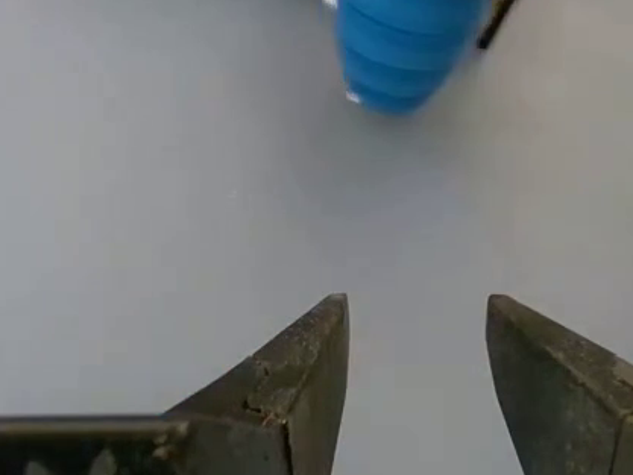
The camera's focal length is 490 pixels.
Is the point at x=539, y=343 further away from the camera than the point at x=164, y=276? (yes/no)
no

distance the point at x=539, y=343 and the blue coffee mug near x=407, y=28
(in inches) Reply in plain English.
Estimated: 8 inches.

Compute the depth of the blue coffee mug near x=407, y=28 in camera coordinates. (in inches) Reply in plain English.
It's 9 inches away.

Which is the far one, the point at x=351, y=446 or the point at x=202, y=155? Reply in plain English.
The farther one is the point at x=202, y=155.

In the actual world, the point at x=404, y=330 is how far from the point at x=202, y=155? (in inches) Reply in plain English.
approx 6 inches

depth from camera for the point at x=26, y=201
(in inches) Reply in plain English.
The depth is 11 inches.

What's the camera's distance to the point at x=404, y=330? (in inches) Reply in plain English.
The point at x=404, y=330 sits about 11 inches away.

